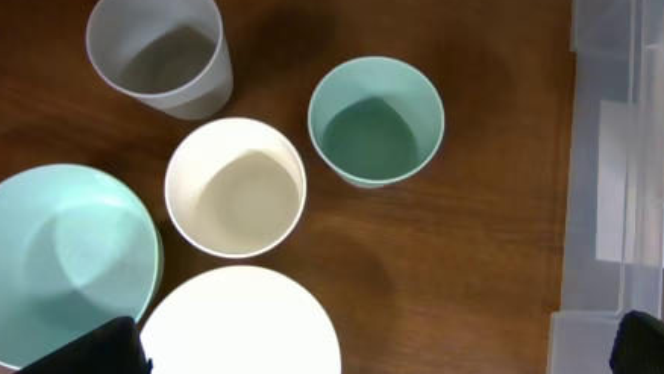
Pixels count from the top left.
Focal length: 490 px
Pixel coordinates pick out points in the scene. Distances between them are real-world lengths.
- distance from the spot at pixel (x=517, y=126) to the spot at pixel (x=543, y=11): 10.3 cm
- the spot at pixel (x=543, y=11) depth (from camera): 38.2 cm
- depth reading for the spot at pixel (x=410, y=211): 35.8 cm
- the spot at pixel (x=256, y=294) observed depth: 33.0 cm
- the spot at pixel (x=560, y=34) depth value: 37.8 cm
